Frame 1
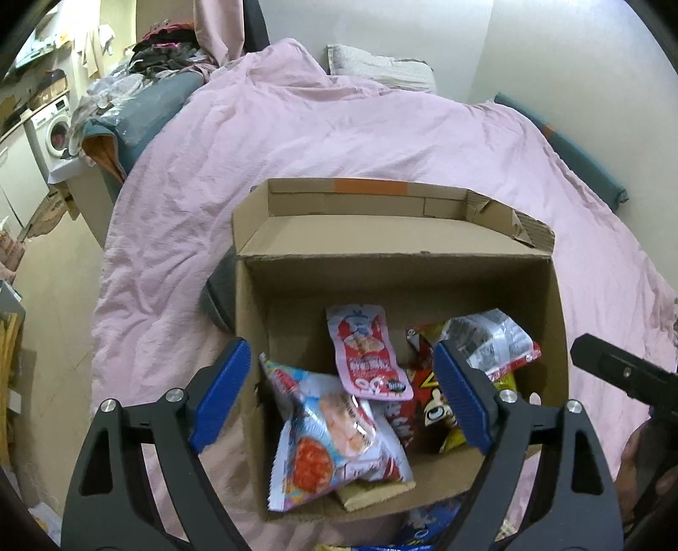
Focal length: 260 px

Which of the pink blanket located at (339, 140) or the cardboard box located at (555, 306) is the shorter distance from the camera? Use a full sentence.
Between the cardboard box located at (555, 306) and the pink blanket located at (339, 140), the nearer to the camera turns out to be the cardboard box.

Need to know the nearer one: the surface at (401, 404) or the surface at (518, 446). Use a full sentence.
Between the surface at (401, 404) and the surface at (518, 446), the lens is nearest to the surface at (518, 446).

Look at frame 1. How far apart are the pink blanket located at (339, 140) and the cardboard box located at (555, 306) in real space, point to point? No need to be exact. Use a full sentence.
The segment joining the pink blanket located at (339, 140) and the cardboard box located at (555, 306) has a length of 56 cm.

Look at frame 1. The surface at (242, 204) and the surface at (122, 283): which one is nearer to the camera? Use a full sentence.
Of the surface at (242, 204) and the surface at (122, 283), the lower depth value goes to the surface at (242, 204).

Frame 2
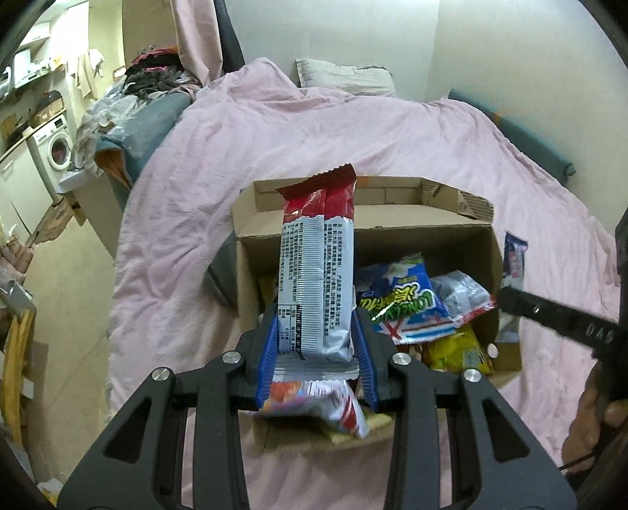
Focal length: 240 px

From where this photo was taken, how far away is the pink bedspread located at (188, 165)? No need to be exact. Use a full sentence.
From where the picture was taken, the pink bedspread located at (188, 165) is about 40 cm away.

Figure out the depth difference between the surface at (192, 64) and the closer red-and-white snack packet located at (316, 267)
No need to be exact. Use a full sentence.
The surface at (192, 64) is farther from the camera than the red-and-white snack packet located at (316, 267) by 47 cm.

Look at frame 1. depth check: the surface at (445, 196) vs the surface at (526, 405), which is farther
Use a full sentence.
Of the surface at (445, 196) and the surface at (526, 405), the camera is farther from the surface at (445, 196).

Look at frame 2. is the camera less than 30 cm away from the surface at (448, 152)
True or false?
false

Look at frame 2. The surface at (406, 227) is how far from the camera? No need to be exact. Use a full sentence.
The depth of the surface at (406, 227) is 22 cm.

